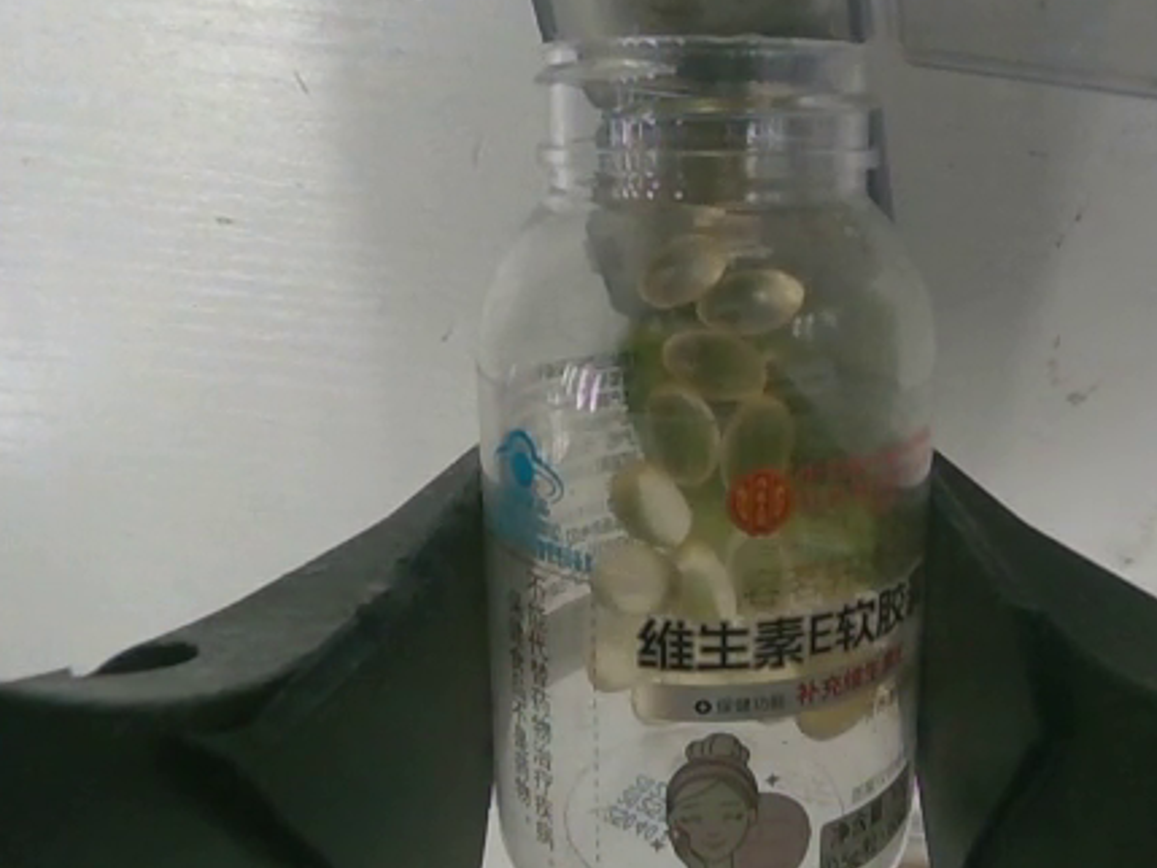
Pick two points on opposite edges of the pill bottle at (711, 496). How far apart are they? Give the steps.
Physical size ≈ 4.7 cm
Endpoints: (484, 496), (926, 496)
Size in pixels = 926 − 484 = 442 px
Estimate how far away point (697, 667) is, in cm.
10.2
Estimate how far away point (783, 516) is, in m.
0.102
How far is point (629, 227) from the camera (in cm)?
10.3
